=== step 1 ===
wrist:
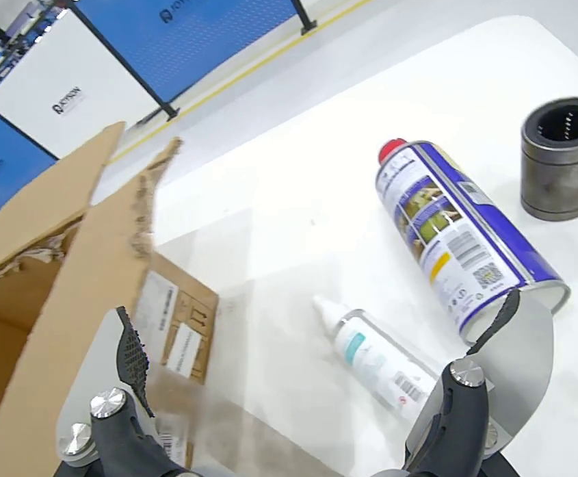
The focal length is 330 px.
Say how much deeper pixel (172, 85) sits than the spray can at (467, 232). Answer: Estimated 110.7 in.
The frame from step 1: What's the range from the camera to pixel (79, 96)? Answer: It's 120.7 in away.
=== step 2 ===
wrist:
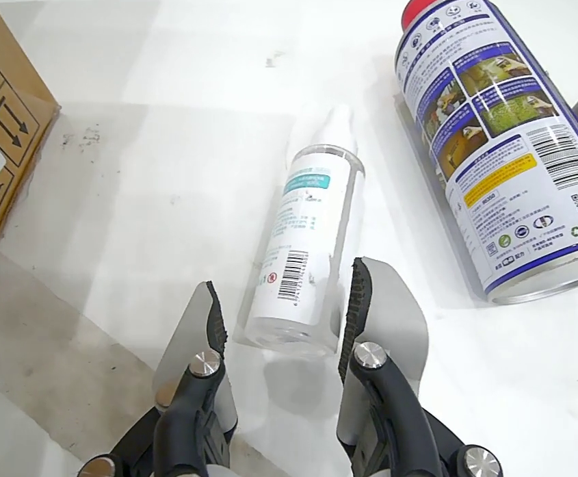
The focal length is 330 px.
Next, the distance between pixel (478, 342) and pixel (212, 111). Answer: Just about 8.2 in.
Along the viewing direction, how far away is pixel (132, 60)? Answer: The camera is 9.8 in from pixel (132, 60).
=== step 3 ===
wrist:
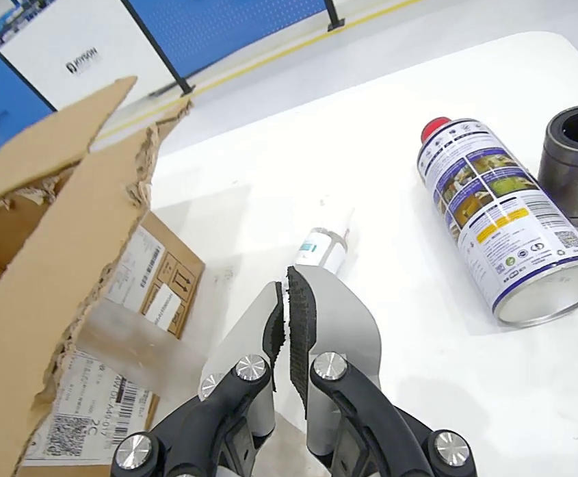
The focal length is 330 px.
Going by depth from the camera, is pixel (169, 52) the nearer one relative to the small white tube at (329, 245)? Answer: No.
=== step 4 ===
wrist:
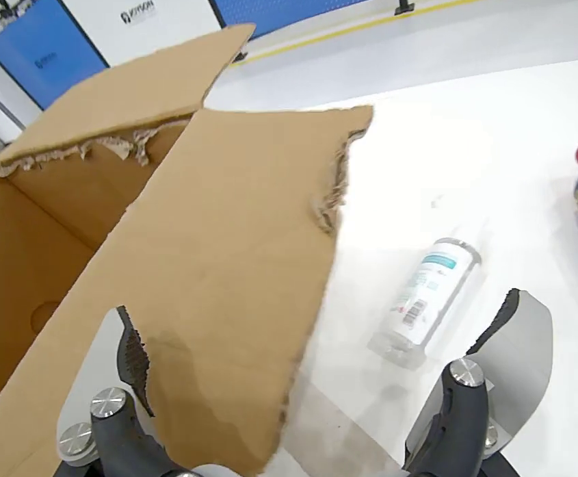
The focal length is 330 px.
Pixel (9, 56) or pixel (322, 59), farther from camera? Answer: Pixel (9, 56) is further.
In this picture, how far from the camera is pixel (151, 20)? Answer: Around 119.4 in.
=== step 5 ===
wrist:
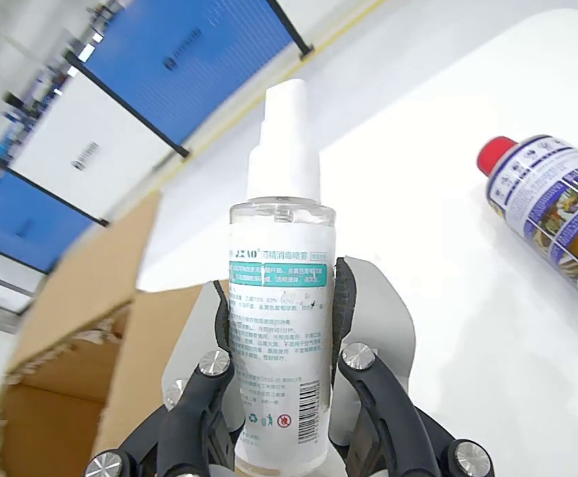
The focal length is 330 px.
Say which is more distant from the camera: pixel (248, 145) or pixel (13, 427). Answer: Pixel (248, 145).
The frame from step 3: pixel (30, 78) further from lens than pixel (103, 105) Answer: Yes.
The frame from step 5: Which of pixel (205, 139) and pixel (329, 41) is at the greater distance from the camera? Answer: Pixel (205, 139) is deeper.
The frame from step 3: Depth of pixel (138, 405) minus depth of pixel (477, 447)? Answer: 3.5 in, approximately.
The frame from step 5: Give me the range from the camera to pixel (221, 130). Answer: Somewhere near 123.2 in.
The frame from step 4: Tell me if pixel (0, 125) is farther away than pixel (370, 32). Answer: Yes.
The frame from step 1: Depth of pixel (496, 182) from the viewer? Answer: It's about 11.0 in away.
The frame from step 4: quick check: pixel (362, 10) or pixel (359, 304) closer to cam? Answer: Pixel (359, 304) is closer.
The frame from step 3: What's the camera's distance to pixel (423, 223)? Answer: I'd estimate 11.8 in.
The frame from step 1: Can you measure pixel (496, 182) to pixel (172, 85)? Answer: It comes to 127.3 in.
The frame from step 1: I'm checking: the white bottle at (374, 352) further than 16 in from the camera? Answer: No.
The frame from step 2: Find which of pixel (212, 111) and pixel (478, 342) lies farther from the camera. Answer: Pixel (212, 111).
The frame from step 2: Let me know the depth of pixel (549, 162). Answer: 5.0 in, roughly.
